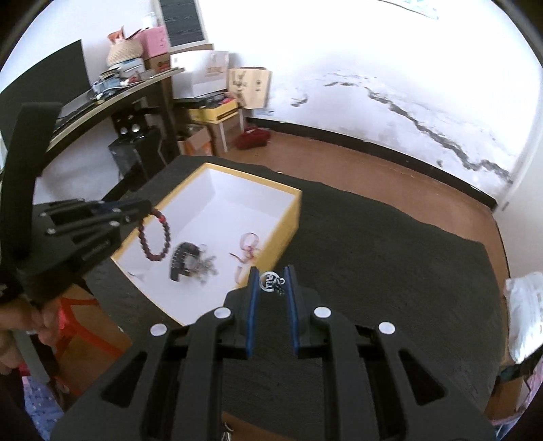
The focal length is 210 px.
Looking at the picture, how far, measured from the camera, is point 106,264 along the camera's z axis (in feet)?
1.316

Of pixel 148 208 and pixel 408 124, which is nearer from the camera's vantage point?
pixel 148 208

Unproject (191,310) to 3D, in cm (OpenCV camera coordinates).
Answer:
(-15.1, 16.5, 34.2)

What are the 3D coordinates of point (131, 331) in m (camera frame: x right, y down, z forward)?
(-0.283, 0.219, 0.303)

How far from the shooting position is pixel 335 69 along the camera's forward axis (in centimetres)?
111.3

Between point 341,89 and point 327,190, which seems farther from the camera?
point 341,89

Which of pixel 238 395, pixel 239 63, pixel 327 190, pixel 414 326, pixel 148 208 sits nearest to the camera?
pixel 148 208

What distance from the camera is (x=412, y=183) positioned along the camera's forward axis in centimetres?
126.0

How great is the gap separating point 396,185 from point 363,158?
338mm

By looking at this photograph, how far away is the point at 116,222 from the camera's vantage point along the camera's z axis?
12.3 centimetres

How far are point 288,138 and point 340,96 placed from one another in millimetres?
568

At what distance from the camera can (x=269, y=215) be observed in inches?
18.98

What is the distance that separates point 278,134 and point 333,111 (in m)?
0.518

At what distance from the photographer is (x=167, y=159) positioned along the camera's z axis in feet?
3.732

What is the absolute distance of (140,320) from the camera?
0.321m

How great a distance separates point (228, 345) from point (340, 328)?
4.0 cm

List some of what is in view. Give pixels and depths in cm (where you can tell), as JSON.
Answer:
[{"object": "dark patterned cloth", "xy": [390, 258], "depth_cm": 40.4}, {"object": "dark red round-beaded bracelet", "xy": [153, 235]}, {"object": "small silver ring charm", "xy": [270, 282]}]

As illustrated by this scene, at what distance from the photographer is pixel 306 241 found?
17.45 inches
